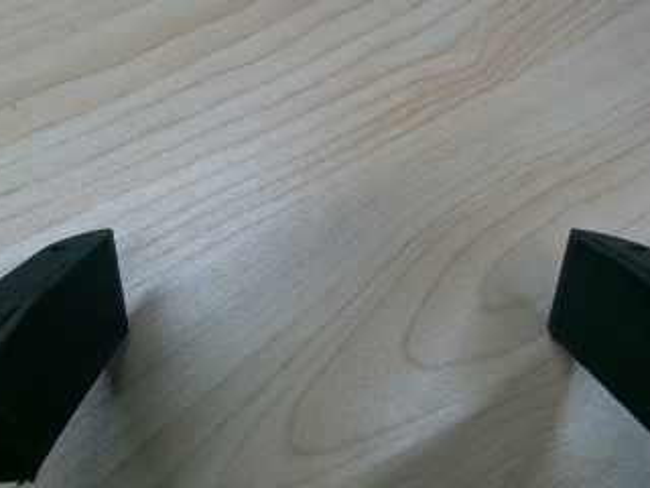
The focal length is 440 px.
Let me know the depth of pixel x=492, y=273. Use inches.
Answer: Approximately 4.1 in.
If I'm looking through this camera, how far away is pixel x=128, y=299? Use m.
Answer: It's about 0.095 m away.
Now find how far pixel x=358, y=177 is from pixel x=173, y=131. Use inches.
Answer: Best guess: 2.0 in.
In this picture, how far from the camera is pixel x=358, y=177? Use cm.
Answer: I'd say 11.1 cm.
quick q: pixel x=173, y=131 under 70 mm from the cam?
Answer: nope
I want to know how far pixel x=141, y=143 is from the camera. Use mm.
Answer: 111 mm.
